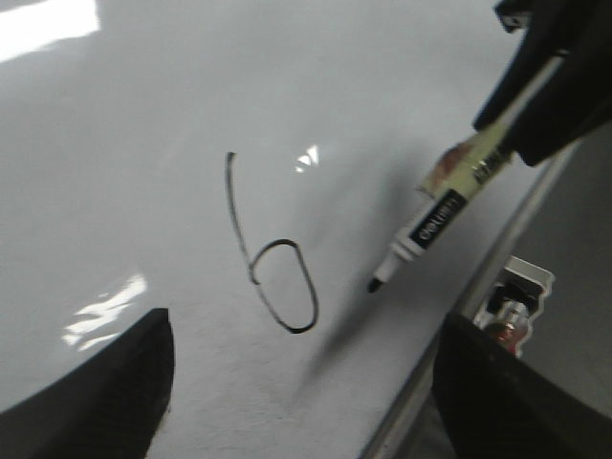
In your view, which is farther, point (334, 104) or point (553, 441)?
point (334, 104)

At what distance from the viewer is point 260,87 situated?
276 mm

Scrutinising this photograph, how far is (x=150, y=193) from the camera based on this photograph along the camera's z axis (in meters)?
0.23

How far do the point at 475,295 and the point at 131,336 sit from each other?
1.024 feet

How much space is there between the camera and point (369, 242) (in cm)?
30.5

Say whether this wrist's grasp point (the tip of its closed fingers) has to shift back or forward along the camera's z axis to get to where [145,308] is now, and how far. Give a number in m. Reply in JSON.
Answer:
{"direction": "forward", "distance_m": 0.098}

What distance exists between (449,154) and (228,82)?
0.13 metres

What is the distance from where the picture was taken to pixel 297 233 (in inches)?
10.72

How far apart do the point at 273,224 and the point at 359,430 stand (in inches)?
5.07

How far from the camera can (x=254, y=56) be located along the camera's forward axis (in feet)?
0.91

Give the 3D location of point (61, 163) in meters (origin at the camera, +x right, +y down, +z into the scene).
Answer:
(-0.105, -0.020, 0.204)

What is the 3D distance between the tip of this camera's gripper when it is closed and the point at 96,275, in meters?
0.13

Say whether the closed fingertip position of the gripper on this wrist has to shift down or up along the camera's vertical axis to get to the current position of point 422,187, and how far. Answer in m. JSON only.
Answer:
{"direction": "up", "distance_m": 0.044}

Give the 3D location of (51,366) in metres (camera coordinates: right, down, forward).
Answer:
(-0.100, 0.061, 0.187)

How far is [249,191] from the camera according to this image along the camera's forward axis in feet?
0.85

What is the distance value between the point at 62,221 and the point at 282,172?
0.389 feet

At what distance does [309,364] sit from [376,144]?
0.502 feet

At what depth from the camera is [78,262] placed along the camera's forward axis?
0.20m

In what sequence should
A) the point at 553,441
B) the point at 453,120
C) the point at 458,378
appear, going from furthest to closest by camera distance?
the point at 453,120
the point at 458,378
the point at 553,441

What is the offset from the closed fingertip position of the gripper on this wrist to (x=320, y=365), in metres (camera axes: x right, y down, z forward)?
(0.008, 0.054, 0.148)

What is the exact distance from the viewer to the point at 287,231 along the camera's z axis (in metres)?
0.27

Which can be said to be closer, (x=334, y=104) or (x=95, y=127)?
(x=95, y=127)

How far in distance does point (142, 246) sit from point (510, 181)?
12.87 inches

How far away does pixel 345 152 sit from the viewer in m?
0.31

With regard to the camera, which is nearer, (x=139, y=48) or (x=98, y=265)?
(x=98, y=265)

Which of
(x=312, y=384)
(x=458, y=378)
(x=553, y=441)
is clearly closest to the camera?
(x=553, y=441)

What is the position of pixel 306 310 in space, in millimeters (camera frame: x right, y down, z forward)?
(0, 56, 266)
